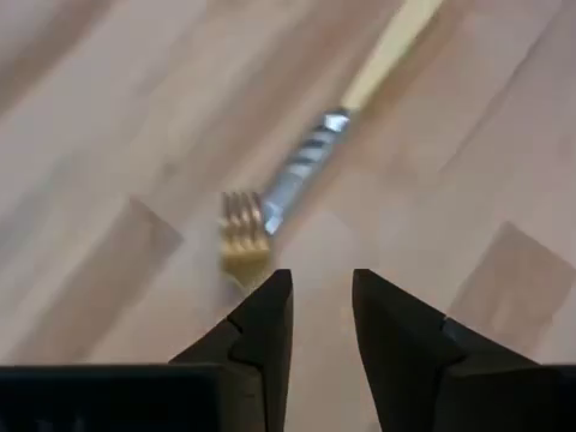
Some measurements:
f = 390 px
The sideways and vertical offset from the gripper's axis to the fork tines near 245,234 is 32 mm to the left and 22 mm down.
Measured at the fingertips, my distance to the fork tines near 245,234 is 102 mm.
